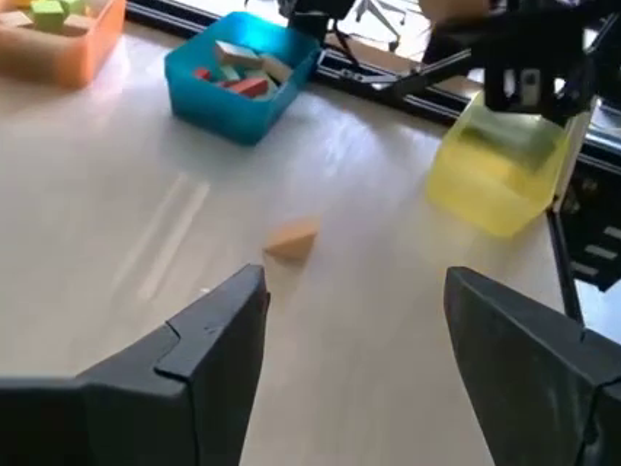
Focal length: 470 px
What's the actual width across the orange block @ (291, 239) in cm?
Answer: Roughly 3.7 cm
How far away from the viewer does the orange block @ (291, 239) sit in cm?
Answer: Roughly 43.1 cm
